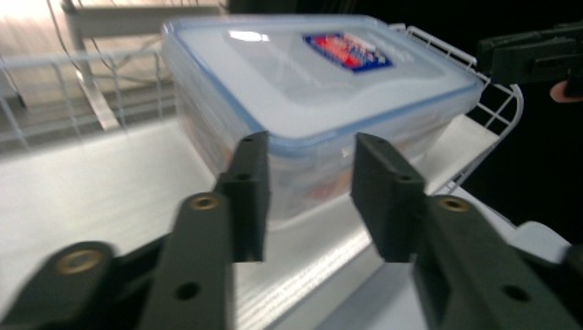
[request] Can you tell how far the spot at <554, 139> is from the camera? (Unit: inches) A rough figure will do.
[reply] 38 in
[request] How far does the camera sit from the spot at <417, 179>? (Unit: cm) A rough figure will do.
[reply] 8 cm
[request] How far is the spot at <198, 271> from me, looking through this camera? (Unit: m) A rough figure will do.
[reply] 0.05 m
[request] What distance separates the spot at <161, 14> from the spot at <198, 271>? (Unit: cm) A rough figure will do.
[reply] 171 cm
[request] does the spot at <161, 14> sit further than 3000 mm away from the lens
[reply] no
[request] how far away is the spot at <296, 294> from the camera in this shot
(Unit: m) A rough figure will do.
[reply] 0.14 m
